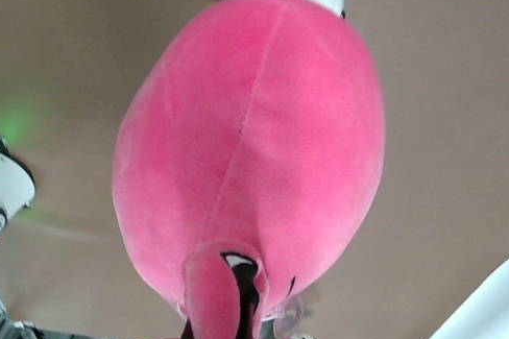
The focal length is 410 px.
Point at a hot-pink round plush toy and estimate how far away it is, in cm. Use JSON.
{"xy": [249, 151], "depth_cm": 16.3}
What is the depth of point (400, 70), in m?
0.544
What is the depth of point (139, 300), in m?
1.059
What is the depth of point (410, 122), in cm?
60.2
